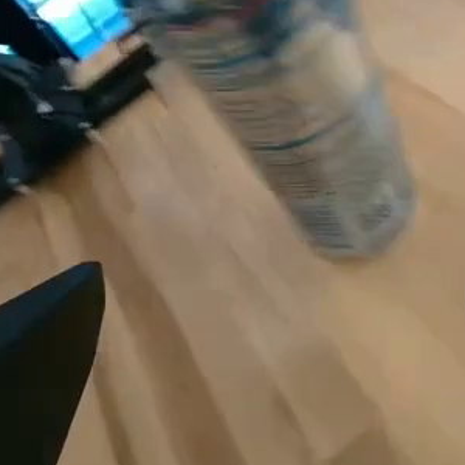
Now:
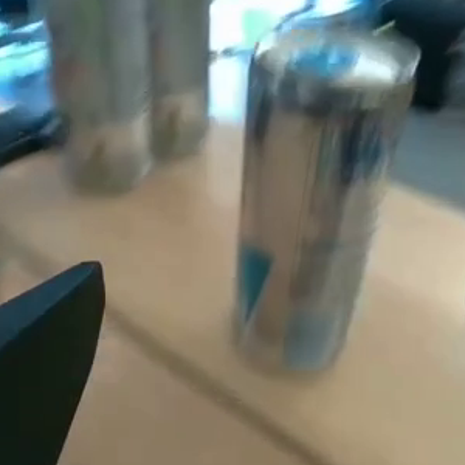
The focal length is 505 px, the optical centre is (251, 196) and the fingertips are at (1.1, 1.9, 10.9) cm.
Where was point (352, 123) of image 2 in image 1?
[253, 6]
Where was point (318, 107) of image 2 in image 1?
[192, 11]
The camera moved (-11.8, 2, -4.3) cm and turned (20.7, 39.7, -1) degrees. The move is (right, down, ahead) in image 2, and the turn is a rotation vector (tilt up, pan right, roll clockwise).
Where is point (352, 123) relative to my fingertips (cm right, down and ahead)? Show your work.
Same point in image 1: (253, 6)
Lens distortion: small
Corrected for the turn = (253, 6) rotated by (-20.7, -39.7, 1) degrees = (-149, 176)
Parallax in x = -149 − 352 = -501 px
Pixels from centre = -149 − 251 = -400 px
Depth = (focal length × move right − pixels from centre × move ahead) ÷ parallax = (505 × (-11.8) − (-400) × (-4.3)) ÷ (-501) = (-5959 − 1720) ÷ (-501) = -7679 ÷ (-501) = 15.3 cm
Right of the camera = (x − centre x) × depth ÷ focal length = (352 − 251) × 15.3 ÷ 505 = 3.1 cm
Down from the camera = (y − centre y) × depth ÷ focal length = (123 − 196) × 15.3 ÷ 505 = -2.2 cm
Offset = (right, down, depth) − fingertips = (3.1, -2.2, 15.3) − (1.1, 1.9, 10.9) = (2.0, -4.1, 4.4) cm
Between the fingers? no
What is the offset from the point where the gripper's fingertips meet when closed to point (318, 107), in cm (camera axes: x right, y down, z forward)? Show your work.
Same point in image 1: (192, 11)
Lens distortion: small
Corrected for the turn = (192, 11) rotated by (-20.7, -39.7, 1) degrees = (-252, 170)
Parallax in x = -252 − 318 = -570 px
Pixels from centre = -252 − 251 = -503 px
Depth = (focal length × move right − pixels from centre × move ahead) ÷ parallax = (505 × (-11.8) − (-503) × (-4.3)) ÷ (-570) = (-5959 − 2162.9) ÷ (-570) = -8121.9 ÷ (-570) = 14.2 cm
Right of the camera = (x − centre x) × depth ÷ focal length = (318 − 251) × 14.2 ÷ 505 = 1.9 cm
Down from the camera = (y − centre y) × depth ÷ focal length = (107 − 196) × 14.2 ÷ 505 = -2.5 cm
Offset = (right, down, depth) − fingertips = (1.9, -2.5, 14.2) − (1.1, 1.9, 10.9) = (0.8, -4.4, 3.3) cm
Between the fingers? no
